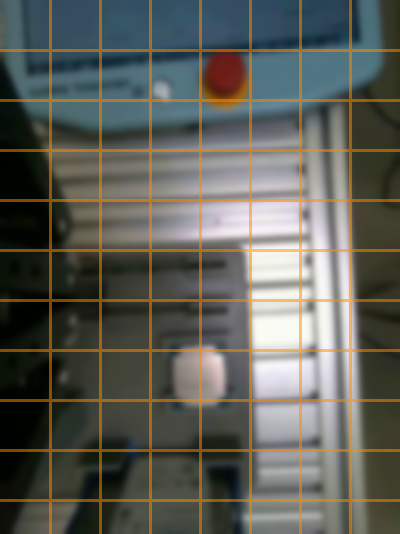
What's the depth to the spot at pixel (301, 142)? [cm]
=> About 29.0 centimetres.
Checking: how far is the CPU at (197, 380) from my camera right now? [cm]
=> About 26.7 centimetres.
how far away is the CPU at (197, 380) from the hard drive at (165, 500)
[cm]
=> About 8.4 centimetres.
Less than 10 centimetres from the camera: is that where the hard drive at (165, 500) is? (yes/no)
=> No.
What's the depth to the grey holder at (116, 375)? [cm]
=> About 28.1 centimetres.
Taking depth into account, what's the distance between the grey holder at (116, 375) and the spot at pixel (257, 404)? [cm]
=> About 12.6 centimetres.
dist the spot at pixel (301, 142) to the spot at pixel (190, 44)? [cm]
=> About 12.3 centimetres.
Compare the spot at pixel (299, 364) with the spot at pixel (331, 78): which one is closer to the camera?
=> The spot at pixel (331, 78).
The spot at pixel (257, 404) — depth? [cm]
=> About 28.7 centimetres.
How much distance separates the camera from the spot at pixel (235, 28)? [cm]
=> About 25.6 centimetres.
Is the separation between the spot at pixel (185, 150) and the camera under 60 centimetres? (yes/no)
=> Yes.
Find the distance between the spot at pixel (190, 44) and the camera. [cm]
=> About 25.7 centimetres.
